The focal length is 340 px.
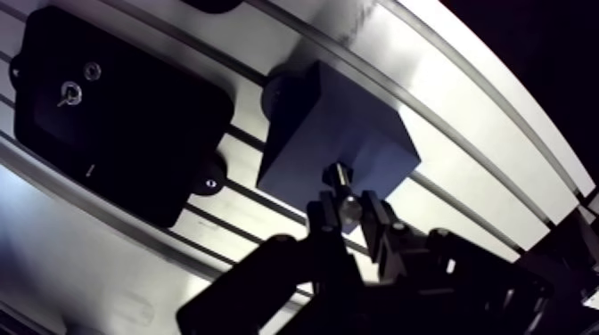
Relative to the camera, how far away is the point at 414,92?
0.240 meters

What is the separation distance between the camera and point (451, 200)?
304mm

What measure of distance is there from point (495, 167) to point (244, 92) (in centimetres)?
23.6

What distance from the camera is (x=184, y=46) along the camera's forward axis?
23.5 cm

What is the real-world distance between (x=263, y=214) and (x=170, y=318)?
0.255 m

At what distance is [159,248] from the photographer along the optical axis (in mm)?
360

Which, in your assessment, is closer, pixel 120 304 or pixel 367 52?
pixel 367 52

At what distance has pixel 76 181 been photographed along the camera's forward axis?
0.976ft

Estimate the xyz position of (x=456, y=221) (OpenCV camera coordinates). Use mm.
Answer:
(172, 51, 313)

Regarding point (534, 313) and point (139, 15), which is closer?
point (534, 313)

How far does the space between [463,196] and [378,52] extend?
0.164 meters

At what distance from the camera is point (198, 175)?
290mm

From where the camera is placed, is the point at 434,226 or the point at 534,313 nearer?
the point at 534,313

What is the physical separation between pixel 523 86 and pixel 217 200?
29.2 centimetres

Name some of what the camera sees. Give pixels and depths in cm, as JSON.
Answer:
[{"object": "bolt", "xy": [337, 176], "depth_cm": 19.3}]

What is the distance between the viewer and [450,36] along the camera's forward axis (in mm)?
213

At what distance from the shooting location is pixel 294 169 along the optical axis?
0.668ft

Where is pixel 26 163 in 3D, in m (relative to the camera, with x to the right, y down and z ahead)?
(-0.299, -0.009, 0.309)
